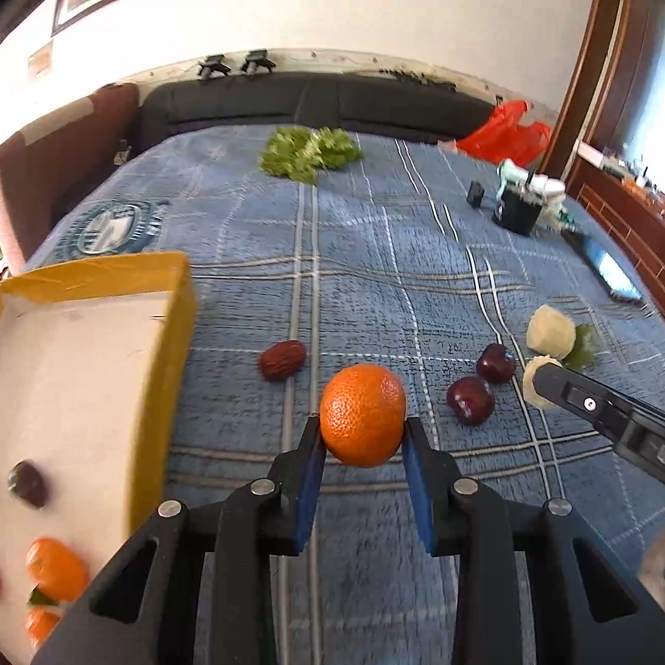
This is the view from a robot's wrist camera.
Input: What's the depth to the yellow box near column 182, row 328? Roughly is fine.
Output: Maybe 17 cm.
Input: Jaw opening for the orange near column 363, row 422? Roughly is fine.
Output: Around 3 cm, I'd say.
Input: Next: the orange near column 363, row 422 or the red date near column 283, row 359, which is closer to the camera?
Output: The orange is in front.
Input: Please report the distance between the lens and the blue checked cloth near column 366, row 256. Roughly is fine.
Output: It's about 26 cm away.
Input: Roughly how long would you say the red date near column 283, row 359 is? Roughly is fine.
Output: About 3 cm.
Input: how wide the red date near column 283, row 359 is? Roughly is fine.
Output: About 2 cm, judging by the image.
